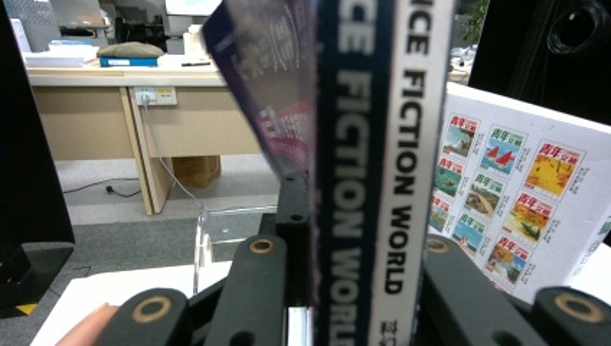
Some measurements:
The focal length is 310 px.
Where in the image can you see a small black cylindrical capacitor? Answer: This image doesn't seem to have a small black cylindrical capacitor in it.
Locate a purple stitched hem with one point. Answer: I can't find the purple stitched hem in this picture.
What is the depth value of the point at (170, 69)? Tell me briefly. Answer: Roughly 141.0 cm from the viewpoint.
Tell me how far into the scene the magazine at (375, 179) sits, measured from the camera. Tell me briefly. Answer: Roughly 4.8 cm from the viewpoint.
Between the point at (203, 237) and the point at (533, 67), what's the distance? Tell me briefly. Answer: Just about 140.8 cm.
